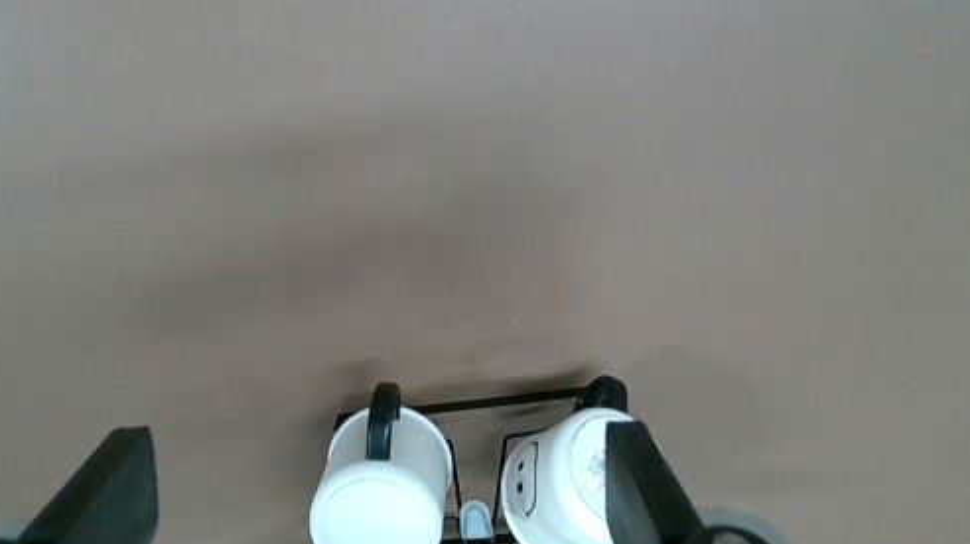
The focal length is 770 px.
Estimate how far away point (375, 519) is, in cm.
49.0
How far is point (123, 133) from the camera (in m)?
0.597
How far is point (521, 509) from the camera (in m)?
0.529
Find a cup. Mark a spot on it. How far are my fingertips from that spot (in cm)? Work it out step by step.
Where the fingertips would meet: pixel (382, 436), depth ≈ 16.4 cm
Cup: pixel (377, 511), depth ≈ 48.9 cm
Ahead = object depth - fingertip depth = 48.9 - 16.4 = 32.5 cm
Right of the fingertips ≈ -2.5 cm
Down from the fingertips ≈ 16.8 cm
Total distance = sqrt(ahead^2 + right^2 + down^2) = sqrt(32.5^2 + (-2.5)^2 + 16.8^2) = 36.7 cm
